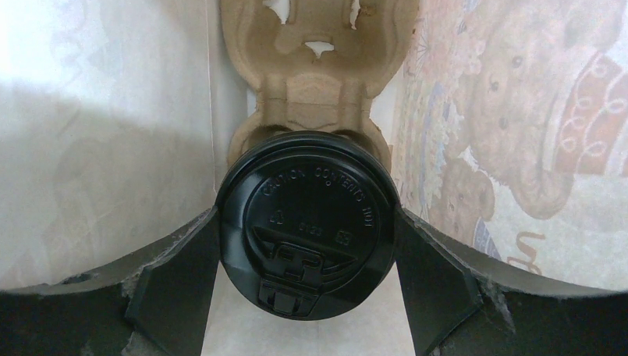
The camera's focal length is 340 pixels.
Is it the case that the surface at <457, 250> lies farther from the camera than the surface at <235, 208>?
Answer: No
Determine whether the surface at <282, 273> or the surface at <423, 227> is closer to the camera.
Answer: The surface at <423, 227>
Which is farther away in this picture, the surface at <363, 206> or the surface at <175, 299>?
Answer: The surface at <363, 206>
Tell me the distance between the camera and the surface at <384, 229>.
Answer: 14.5 centimeters
